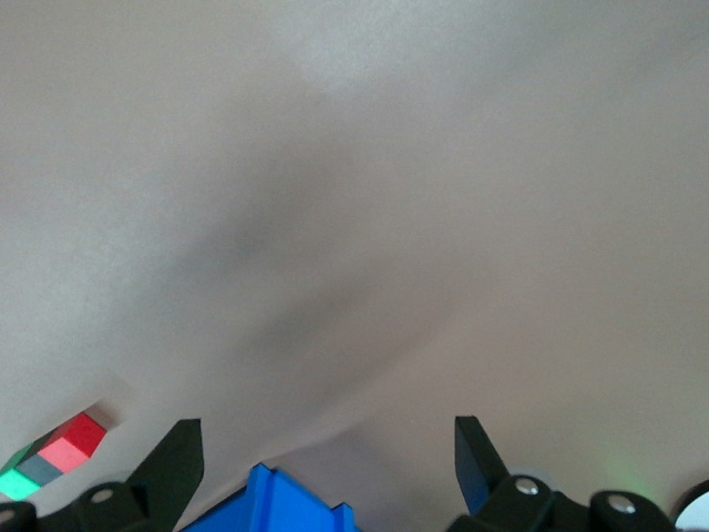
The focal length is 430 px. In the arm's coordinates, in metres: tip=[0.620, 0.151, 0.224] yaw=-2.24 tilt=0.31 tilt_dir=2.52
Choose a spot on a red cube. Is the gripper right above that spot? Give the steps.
Red cube: pixel (74, 440)
Going straight down, the gripper lands at: (337, 227)
Error right in the picture ~ -0.265 m
Error up in the picture ~ -0.207 m
Picture right, in the arm's axes = (cos(yaw), sin(yaw)) = (cos(-2.24), sin(-2.24)) = (-0.620, -0.784)
Picture up, in the arm's axes = (-sin(yaw), cos(yaw)) = (0.784, -0.620)
Move = error right * picture right + error up * picture up = -0.265 * (-0.620, -0.784) + (-0.207) * (0.784, -0.620) = (0.002, 0.336) m
Target = tip + move = (0.620, 0.151) + (0.002, 0.336) = (0.622, 0.487) m
Length of the move = sqrt(0.002**2 + 0.336**2) = 0.336 m
Lined up (within 0.02 m)? 0.336 >= 0.02, so no
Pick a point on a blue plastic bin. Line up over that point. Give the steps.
Blue plastic bin: pixel (274, 503)
Going straight down, the gripper lands at: (337, 227)
Error right in the picture ~ -0.072 m
Error up in the picture ~ -0.285 m
Picture right, in the arm's axes = (cos(yaw), sin(yaw)) = (cos(-2.24), sin(-2.24)) = (-0.620, -0.784)
Picture up, in the arm's axes = (-sin(yaw), cos(yaw)) = (0.784, -0.620)
Move = error right * picture right + error up * picture up = -0.072 * (-0.620, -0.784) + (-0.285) * (0.784, -0.620) = (-0.179, 0.233) m
Target = tip + move = (0.620, 0.151) + (-0.179, 0.233) = (0.441, 0.384) m
Length of the move = sqrt((-0.179)**2 + 0.233**2) = 0.294 m
Already lined up (within 0.02 m)? 0.294 >= 0.02, so no
